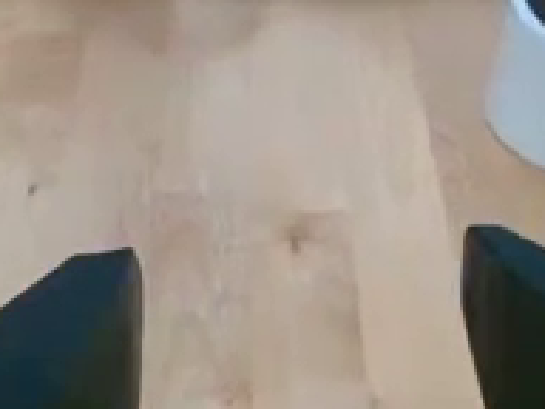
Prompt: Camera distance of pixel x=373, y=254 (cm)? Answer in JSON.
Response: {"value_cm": 42.9}

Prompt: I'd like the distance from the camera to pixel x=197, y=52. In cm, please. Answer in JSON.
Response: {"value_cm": 52.0}

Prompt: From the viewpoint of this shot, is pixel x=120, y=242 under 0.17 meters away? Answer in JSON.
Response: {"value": false}

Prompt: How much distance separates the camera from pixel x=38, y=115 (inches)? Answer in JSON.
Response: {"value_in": 18.9}

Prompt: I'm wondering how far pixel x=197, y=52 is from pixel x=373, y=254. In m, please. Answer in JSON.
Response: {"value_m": 0.168}

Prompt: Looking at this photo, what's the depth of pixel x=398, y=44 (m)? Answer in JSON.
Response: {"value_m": 0.534}

